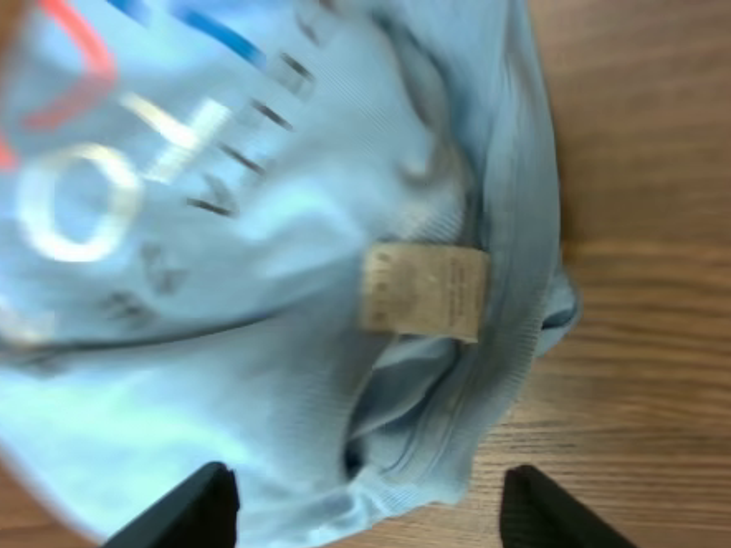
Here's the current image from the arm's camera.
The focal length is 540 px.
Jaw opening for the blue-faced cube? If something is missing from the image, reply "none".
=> none
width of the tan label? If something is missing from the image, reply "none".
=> 3.6cm.
